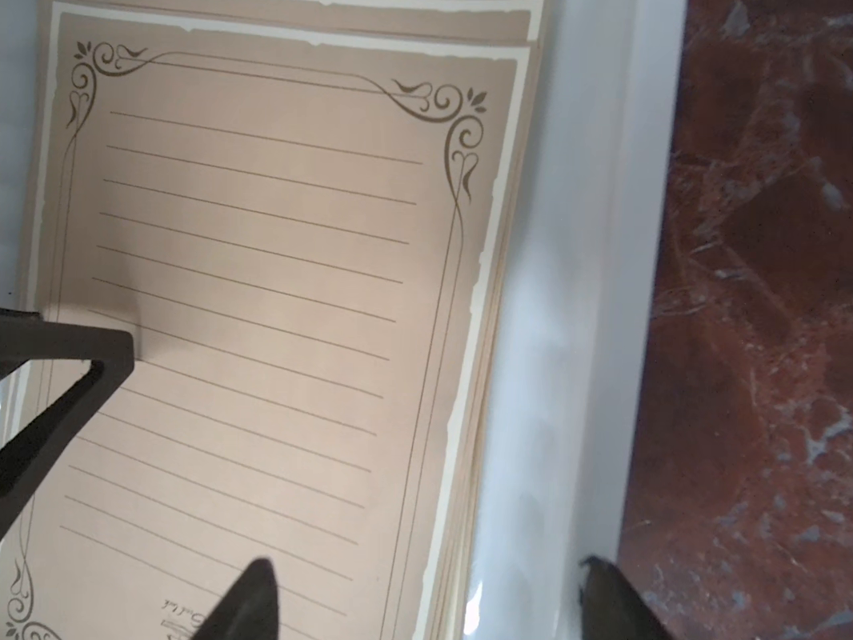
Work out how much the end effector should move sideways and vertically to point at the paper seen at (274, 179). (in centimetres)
5.3 cm to the left, 3.3 cm up
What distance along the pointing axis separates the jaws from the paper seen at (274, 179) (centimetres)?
11.5 cm
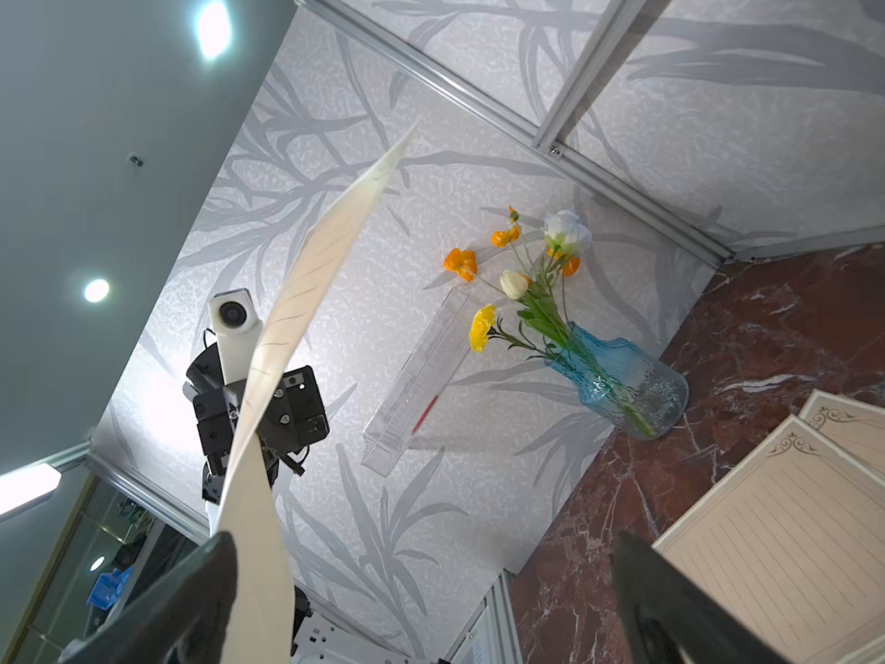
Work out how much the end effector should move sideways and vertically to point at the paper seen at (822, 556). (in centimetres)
34.5 cm to the right, 21.6 cm down
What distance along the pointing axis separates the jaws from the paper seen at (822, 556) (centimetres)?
14.9 cm
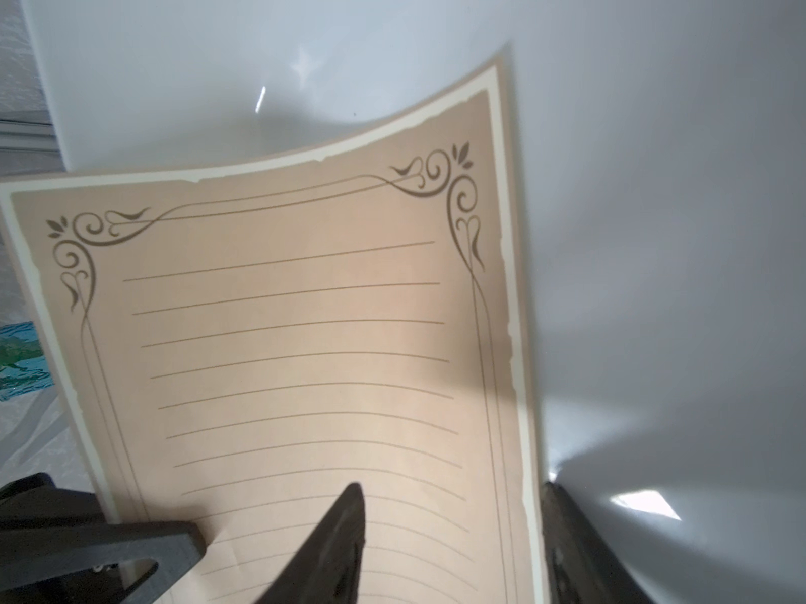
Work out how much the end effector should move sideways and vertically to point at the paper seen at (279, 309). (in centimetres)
6.5 cm to the left, 3.0 cm up
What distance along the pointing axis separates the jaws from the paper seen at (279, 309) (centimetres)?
5.0 cm
